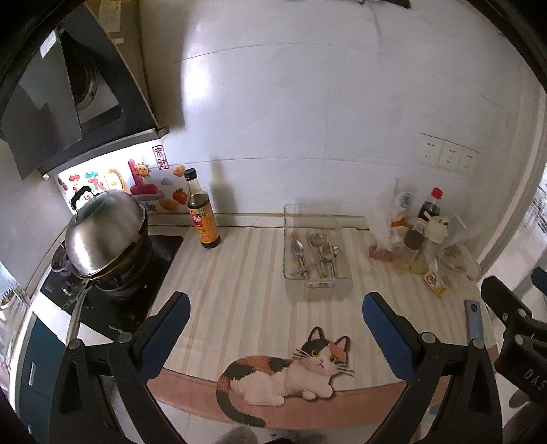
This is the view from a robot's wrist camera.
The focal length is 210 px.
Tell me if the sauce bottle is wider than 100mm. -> no
